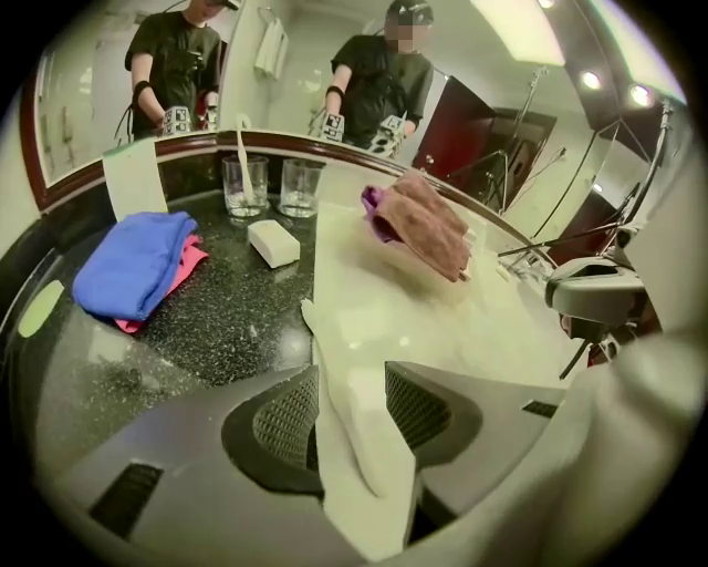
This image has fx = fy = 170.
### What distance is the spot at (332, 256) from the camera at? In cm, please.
24

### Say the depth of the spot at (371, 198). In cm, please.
23

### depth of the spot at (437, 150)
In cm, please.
131

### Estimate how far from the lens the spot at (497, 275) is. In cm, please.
41

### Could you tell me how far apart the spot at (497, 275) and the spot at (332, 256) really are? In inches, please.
20

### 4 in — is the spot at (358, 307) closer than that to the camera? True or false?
False

